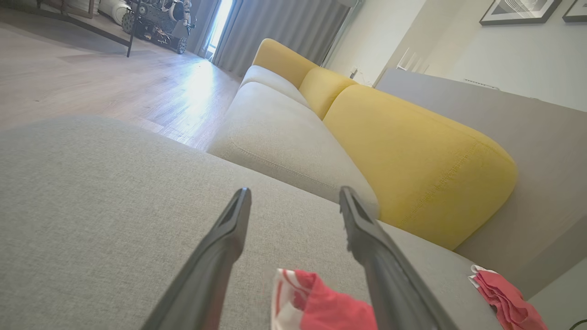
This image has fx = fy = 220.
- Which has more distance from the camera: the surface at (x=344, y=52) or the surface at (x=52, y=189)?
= surface at (x=344, y=52)
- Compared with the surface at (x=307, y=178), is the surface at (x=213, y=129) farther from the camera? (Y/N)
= Y.
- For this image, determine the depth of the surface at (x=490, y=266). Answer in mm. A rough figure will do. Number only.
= 704
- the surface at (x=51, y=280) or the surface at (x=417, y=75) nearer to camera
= surface at (x=51, y=280)
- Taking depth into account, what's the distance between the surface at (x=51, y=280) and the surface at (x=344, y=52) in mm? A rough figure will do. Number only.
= 3105
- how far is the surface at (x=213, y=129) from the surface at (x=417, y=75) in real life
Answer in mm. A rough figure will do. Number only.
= 1324
